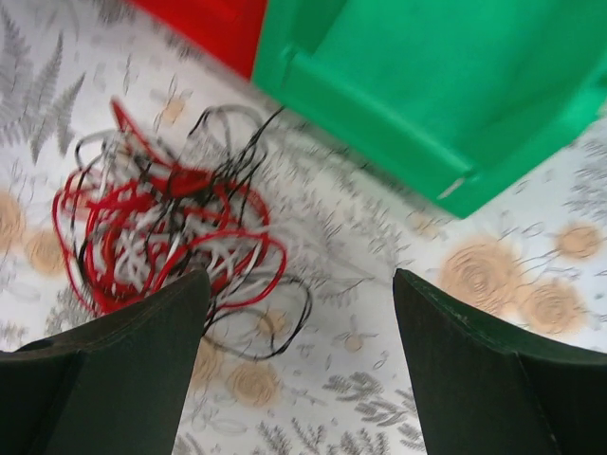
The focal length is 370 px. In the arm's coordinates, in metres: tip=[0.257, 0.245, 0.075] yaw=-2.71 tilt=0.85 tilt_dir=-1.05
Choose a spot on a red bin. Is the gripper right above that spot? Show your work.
Red bin: at (209, 24)
Where the gripper would land: (312, 262)
Offset right in the picture ≈ -0.043 m
Offset up in the picture ≈ 0.111 m
Picture right, in the arm's axes = (cos(yaw), sin(yaw)) = (cos(-2.71), sin(-2.71)) = (-0.908, -0.418)
Picture up, in the arm's axes = (-sin(yaw), cos(yaw)) = (0.418, -0.908)
Move = offset right · picture right + offset up · picture up = -0.043 · (-0.908, -0.418) + 0.111 · (0.418, -0.908) = (0.085, -0.083) m
Goal = tip + move = (0.257, 0.245) + (0.085, -0.083) = (0.342, 0.162) m
Distance to move = √(0.085² + (-0.083)²) = 0.119 m
Lined up (within 0.02 m)? 0.119 ≥ 0.02, so no
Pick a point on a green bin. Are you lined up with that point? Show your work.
Green bin: at (427, 85)
Where the gripper would land: (312, 262)
Offset right in the picture ≈ 0.061 m
Offset up in the picture ≈ 0.095 m
Picture right, in the arm's axes = (cos(yaw), sin(yaw)) = (cos(-2.71), sin(-2.71)) = (-0.908, -0.418)
Picture up, in the arm's axes = (-sin(yaw), cos(yaw)) = (0.418, -0.908)
Move = offset right · picture right + offset up · picture up = 0.061 · (-0.908, -0.418) + 0.095 · (0.418, -0.908) = (-0.016, -0.112) m
Goal = tip + move = (0.257, 0.245) + (-0.016, -0.112) = (0.241, 0.133) m
Distance to move = √((-0.016)² + (-0.112)²) = 0.113 m
Lined up (within 0.02 m)? 0.113 ≥ 0.02, so no
